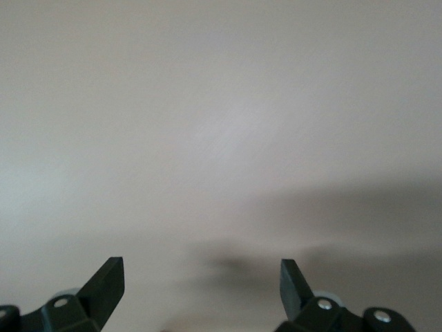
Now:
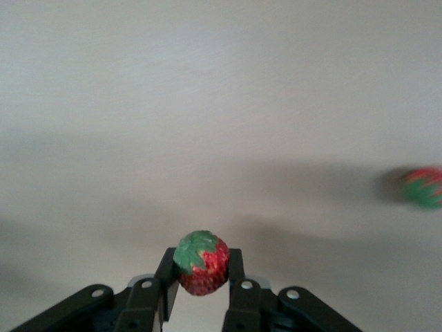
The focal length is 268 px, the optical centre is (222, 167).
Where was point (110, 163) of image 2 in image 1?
[393, 148]
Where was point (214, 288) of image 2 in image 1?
moved
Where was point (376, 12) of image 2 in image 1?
out of view
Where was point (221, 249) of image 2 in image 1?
moved
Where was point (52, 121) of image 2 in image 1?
[288, 122]
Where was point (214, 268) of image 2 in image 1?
moved
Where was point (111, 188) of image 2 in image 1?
[404, 184]
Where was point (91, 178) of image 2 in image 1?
[367, 180]
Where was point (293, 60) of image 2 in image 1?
out of view
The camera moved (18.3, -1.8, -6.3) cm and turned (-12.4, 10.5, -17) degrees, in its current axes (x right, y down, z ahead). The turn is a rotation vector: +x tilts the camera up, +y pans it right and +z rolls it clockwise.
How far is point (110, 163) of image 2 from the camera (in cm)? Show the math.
Same point in image 1: (393, 148)
Lens distortion: small
Without the rotation = (393, 148) rotated by (12.4, -10.5, 17) degrees = (340, 134)
Shift in x = 340 - 110 = 230 px
Pixels from centre = 340 - 222 = 118 px
Depth = (focal length · move right - pixels from centre · move ahead) / shift = (268 · 18.3 - 118 · (-6.3)) / 230 = (4904.4 - (-743.4)) / 230 = 5647.8 / 230 = 24.6 cm
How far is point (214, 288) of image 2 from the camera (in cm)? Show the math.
Same point in image 1: it moved, so can't triangulate
Depth ≈ 13.8 cm
